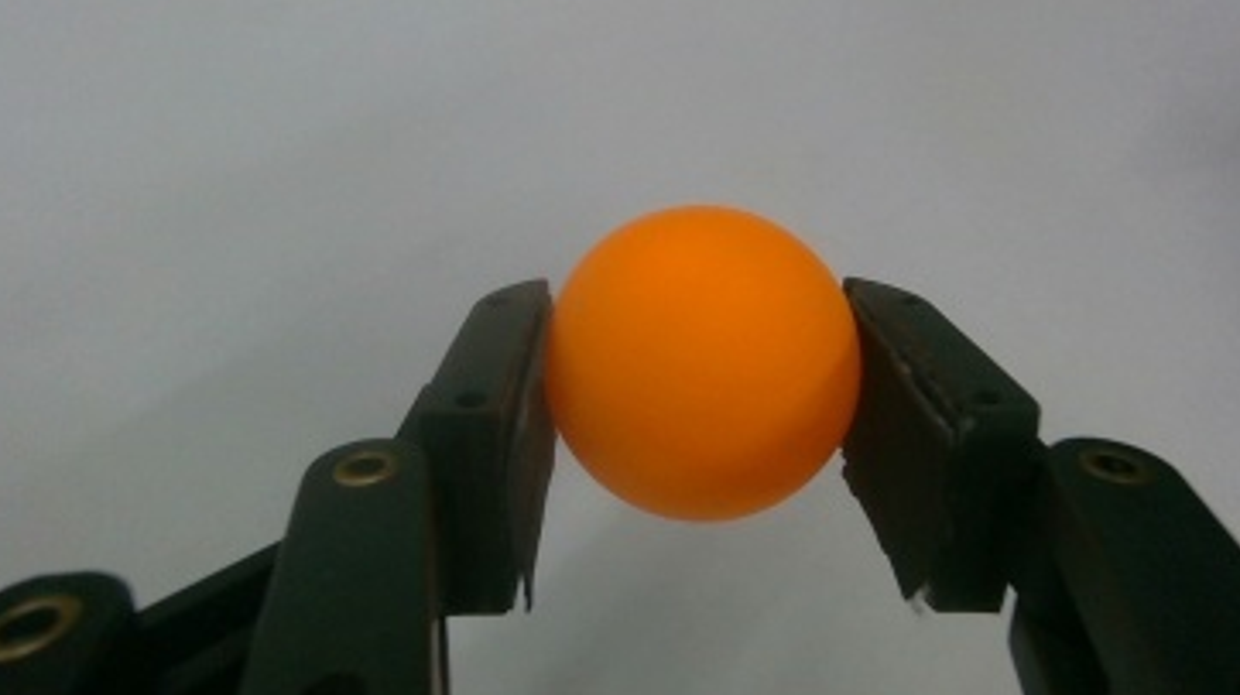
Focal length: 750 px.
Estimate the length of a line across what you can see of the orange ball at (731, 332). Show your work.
Physical size ≈ 3.3 cm
Endpoints: (592, 472), (810, 254)
Size in pixels = √((810 − 592)² + (472 − 254)²) = 308 px
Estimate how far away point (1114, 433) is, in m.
0.217
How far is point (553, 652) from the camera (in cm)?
15.8
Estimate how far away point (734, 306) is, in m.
0.069
